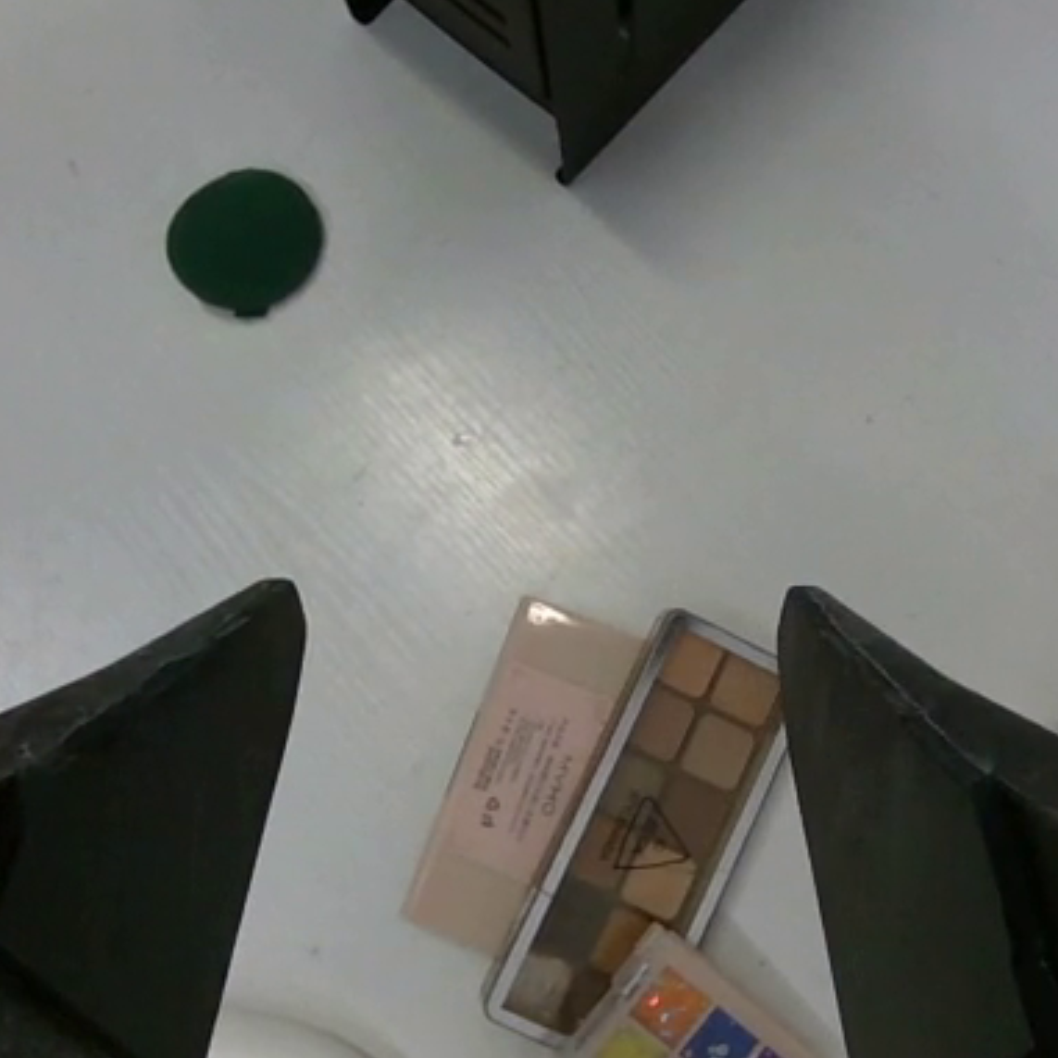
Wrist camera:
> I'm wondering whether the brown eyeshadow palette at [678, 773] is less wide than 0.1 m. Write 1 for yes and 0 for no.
1
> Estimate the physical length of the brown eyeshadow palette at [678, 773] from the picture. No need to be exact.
0.13 m
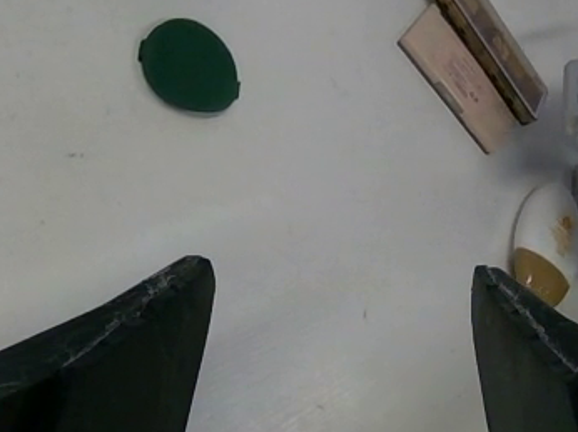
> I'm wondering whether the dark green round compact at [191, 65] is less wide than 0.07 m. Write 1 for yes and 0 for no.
1
